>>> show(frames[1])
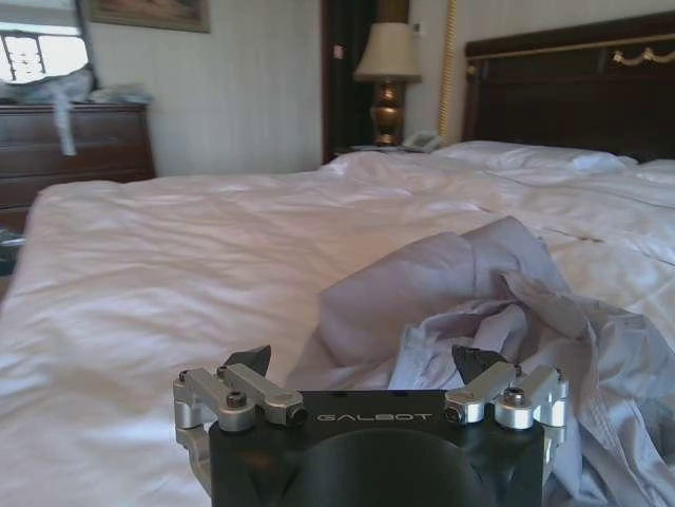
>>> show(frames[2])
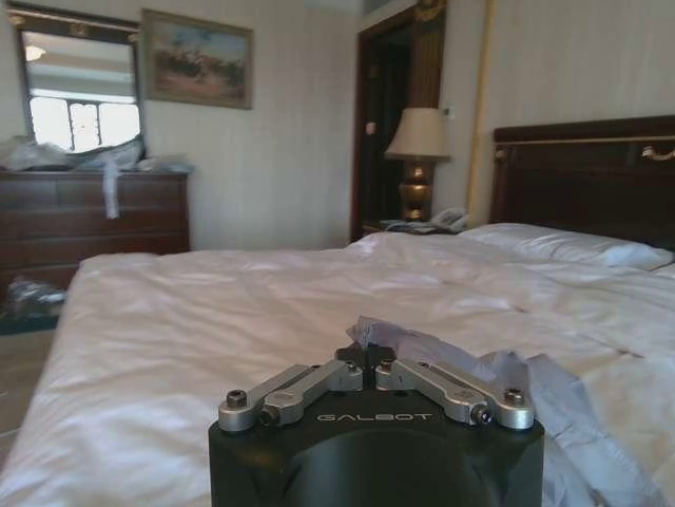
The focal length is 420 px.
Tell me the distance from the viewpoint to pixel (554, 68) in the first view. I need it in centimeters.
approx. 193.3 cm

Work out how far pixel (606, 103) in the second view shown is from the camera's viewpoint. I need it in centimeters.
approx. 190.9 cm

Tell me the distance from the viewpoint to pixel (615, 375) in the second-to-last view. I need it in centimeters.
approx. 28.6 cm

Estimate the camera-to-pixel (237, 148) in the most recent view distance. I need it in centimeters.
approx. 349.4 cm

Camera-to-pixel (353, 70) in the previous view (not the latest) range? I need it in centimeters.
approx. 375.5 cm

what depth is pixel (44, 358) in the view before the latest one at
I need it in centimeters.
approx. 47.7 cm

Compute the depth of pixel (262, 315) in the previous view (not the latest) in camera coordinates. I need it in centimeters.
approx. 57.7 cm

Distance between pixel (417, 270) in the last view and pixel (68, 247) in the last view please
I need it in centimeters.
approx. 231.3 cm

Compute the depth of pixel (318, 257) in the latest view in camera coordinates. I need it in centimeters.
approx. 168.4 cm

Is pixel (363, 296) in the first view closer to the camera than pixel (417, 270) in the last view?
yes

